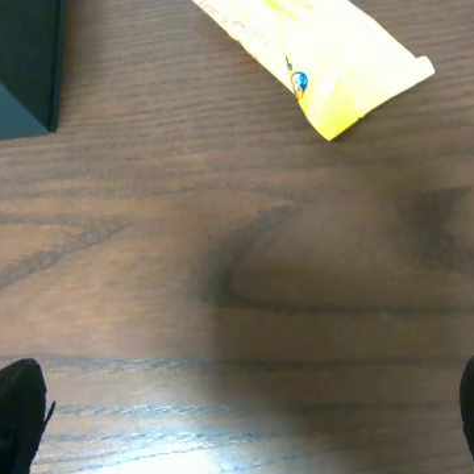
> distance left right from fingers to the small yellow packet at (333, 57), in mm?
right by 38 millimeters
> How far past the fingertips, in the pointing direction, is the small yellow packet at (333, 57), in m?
0.132 meters
